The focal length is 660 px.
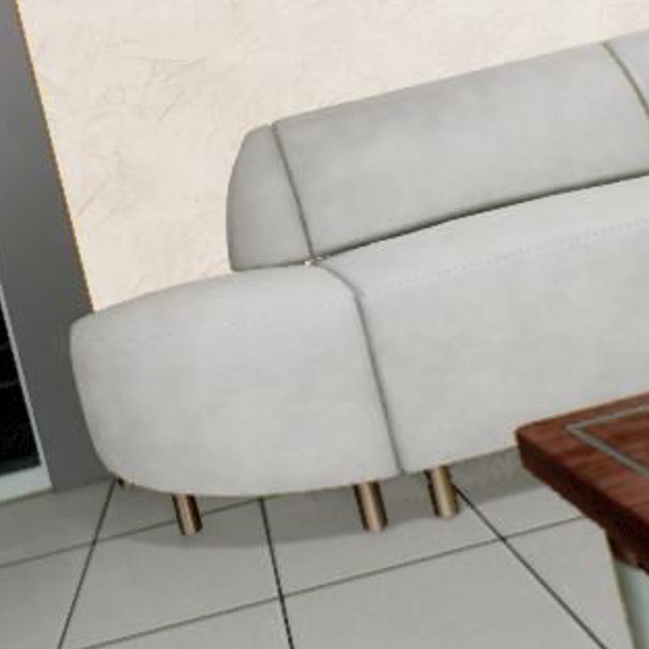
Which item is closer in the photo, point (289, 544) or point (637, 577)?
point (637, 577)

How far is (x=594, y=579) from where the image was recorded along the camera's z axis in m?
1.44

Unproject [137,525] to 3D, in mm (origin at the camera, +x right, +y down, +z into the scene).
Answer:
(-566, 584, 2024)

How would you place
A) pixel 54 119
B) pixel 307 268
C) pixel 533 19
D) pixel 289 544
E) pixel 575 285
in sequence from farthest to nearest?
pixel 533 19 > pixel 54 119 > pixel 307 268 > pixel 289 544 > pixel 575 285

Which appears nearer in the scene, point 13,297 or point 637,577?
point 637,577

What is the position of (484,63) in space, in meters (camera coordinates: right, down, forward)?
(0.58, -0.98, 2.46)

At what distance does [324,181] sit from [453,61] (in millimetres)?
754

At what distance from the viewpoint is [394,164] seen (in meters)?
2.18

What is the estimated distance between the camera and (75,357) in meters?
1.96

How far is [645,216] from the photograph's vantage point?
5.55ft

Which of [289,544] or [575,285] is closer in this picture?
[575,285]

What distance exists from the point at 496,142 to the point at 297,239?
2.40 feet

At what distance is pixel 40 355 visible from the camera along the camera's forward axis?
231 centimetres

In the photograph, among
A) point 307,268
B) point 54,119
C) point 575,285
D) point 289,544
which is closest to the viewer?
point 575,285

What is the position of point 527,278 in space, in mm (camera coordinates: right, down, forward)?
(458, -120, 1637)

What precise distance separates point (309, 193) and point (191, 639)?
1283 mm

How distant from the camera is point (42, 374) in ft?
7.60

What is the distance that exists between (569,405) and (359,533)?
0.58 meters

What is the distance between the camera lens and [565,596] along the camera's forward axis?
55.6 inches

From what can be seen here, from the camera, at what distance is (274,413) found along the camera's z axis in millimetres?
1622

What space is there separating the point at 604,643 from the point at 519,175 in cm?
140

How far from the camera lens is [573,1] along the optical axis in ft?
8.15

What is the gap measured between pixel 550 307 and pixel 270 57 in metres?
1.34
